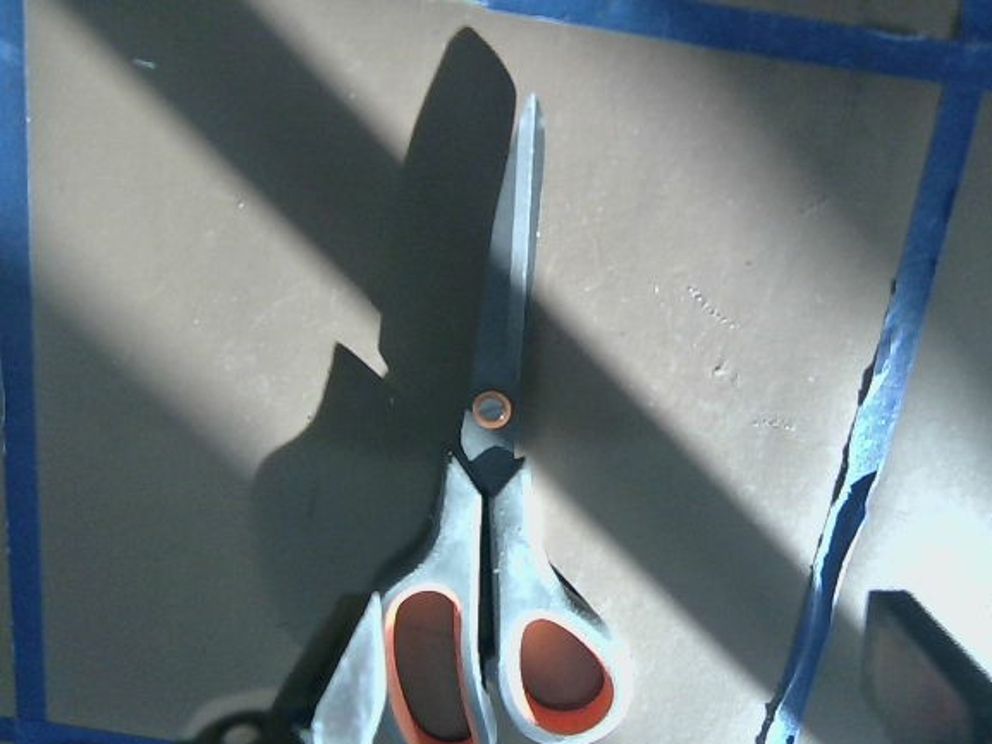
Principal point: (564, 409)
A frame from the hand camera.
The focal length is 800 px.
Prompt: Please report the offset of the handle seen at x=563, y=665 from the fingertips as a signed x, y, z triple in cm along the camera axes x forward, y left, z up.
Response: (8.2, 1.2, -3.8)

Prompt: Can you work out the 3D position of the scissors relative to the camera? Please use x forward, y left, z up and give the numbers in cm.
Response: (23.5, 2.3, -5.6)

